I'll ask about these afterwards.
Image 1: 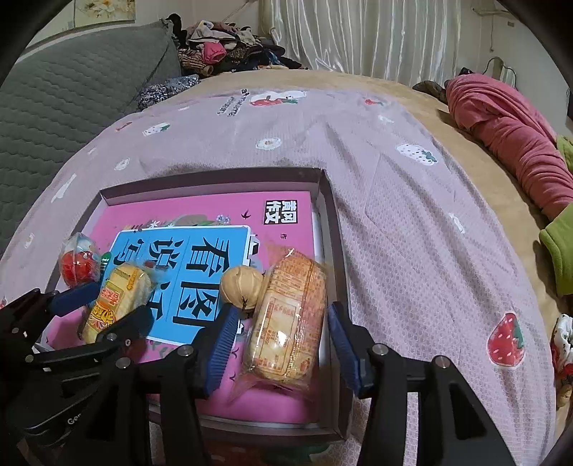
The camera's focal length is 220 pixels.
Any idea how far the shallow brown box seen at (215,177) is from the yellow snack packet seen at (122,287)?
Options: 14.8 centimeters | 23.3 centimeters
14.8 centimeters
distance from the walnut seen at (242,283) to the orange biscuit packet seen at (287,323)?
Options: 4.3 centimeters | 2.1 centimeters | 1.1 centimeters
4.3 centimeters
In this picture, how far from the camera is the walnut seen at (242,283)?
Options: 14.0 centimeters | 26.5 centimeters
14.0 centimeters
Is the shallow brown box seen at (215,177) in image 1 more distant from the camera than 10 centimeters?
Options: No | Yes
Yes
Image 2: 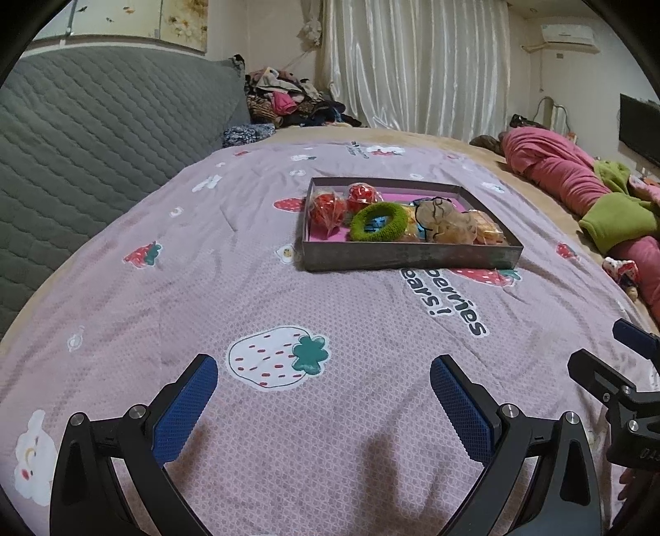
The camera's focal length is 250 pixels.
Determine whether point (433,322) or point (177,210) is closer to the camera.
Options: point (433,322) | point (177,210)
point (433,322)
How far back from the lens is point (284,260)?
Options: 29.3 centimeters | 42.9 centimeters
29.3 centimeters
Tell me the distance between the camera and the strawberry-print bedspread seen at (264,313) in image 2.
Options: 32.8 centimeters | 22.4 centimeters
22.4 centimeters
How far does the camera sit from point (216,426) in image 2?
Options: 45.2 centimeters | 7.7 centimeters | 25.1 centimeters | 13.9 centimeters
13.9 centimeters
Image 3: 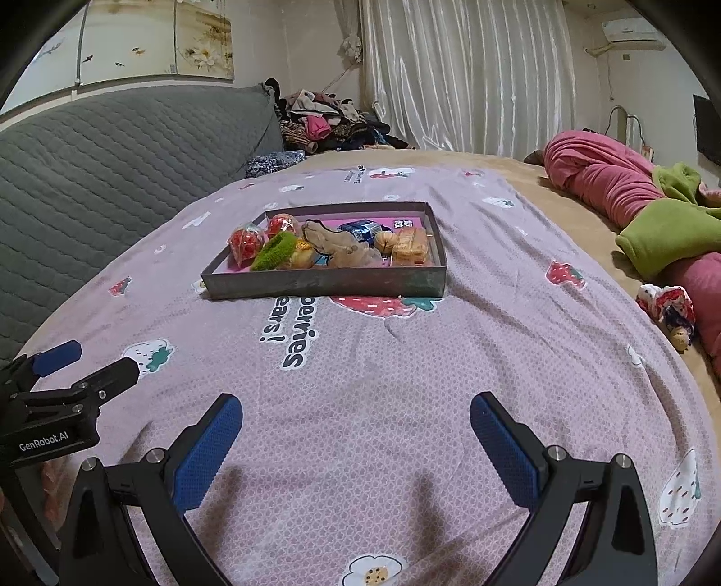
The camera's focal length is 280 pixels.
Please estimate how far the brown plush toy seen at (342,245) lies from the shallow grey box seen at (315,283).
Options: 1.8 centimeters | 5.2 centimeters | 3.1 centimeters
5.2 centimeters
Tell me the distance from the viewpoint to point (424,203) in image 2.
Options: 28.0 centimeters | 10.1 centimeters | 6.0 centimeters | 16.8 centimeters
28.0 centimeters
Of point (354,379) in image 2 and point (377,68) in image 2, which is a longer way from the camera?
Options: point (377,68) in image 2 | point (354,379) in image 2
point (377,68) in image 2
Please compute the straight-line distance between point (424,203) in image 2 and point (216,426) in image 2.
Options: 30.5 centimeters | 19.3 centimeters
30.5 centimeters
